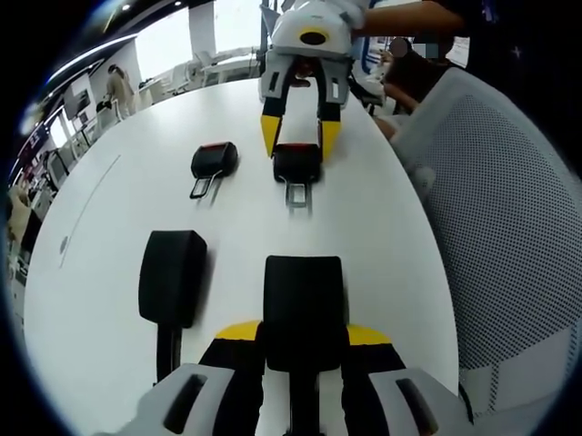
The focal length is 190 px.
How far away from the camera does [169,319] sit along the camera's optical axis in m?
0.10

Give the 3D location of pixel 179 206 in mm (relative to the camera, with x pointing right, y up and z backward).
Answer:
(-133, 28, -182)

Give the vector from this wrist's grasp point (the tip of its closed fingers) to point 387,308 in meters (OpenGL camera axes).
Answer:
(0.066, -0.002, -0.018)

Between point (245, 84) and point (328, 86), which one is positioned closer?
point (328, 86)

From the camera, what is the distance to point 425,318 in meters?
0.13

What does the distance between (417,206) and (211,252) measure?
221 mm

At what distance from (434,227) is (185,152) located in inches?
14.63

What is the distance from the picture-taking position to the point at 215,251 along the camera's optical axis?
0.16m

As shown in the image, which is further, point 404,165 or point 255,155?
point 404,165

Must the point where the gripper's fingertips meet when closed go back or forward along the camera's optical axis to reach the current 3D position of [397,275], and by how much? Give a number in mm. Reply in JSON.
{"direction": "forward", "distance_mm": 33}

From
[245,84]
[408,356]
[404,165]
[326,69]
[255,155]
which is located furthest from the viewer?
[245,84]

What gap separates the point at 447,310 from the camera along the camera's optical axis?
12.9 cm

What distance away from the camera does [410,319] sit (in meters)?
0.13

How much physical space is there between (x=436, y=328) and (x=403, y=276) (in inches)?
2.37

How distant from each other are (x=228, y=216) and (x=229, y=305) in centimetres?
8.4

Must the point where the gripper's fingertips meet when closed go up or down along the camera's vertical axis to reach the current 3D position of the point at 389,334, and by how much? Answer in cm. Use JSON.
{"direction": "down", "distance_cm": 2.1}

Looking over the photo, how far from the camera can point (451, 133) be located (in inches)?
6.57

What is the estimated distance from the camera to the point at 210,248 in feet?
0.52

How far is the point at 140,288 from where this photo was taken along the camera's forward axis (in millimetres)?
107

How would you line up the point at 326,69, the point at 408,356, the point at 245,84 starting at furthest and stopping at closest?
the point at 245,84
the point at 326,69
the point at 408,356

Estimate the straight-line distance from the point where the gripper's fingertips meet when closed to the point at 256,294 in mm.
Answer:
44

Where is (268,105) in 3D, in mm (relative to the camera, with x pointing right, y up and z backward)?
(-35, 140, -178)

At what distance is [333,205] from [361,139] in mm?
150

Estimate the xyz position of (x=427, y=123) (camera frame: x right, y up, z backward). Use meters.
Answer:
(0.181, 0.154, -0.197)

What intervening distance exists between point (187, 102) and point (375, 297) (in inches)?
25.56

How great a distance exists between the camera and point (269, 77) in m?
0.16

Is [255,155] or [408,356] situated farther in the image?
[255,155]
